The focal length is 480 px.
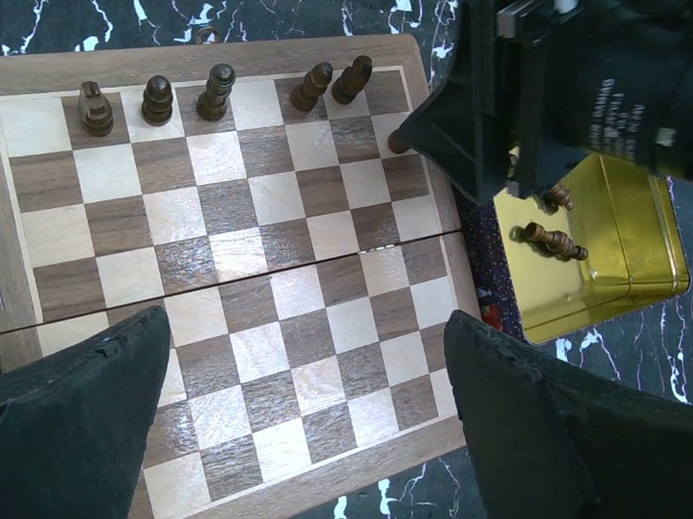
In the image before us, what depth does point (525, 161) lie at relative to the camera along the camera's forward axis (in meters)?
0.211

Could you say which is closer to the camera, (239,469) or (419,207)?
(239,469)

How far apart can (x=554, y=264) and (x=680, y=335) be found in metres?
0.166

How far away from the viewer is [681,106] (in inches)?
6.44

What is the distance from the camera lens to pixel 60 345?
0.234 meters

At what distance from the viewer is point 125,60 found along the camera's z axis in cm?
26.0

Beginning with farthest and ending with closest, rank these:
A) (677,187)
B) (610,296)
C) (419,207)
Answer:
(677,187) → (610,296) → (419,207)

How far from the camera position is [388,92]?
1.071 feet

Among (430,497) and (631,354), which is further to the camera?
(631,354)

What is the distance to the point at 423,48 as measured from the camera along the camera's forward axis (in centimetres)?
37.2

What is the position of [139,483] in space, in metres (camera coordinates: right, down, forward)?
(-0.111, 0.120, 0.244)

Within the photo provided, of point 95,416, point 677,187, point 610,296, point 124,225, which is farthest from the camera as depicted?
point 677,187

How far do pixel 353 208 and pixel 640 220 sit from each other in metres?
0.259

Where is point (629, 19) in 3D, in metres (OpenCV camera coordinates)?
(0.100, -0.086, 0.175)

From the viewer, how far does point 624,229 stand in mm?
422

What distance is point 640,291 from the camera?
0.405m

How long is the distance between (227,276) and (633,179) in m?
0.342

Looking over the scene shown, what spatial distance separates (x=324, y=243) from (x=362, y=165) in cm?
5.9

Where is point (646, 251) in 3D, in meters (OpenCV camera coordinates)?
(0.249, -0.007, 0.410)

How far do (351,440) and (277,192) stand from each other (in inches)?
6.31

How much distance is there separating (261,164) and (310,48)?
0.087 meters

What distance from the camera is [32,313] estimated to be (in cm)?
23.0

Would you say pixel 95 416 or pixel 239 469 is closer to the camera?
pixel 95 416
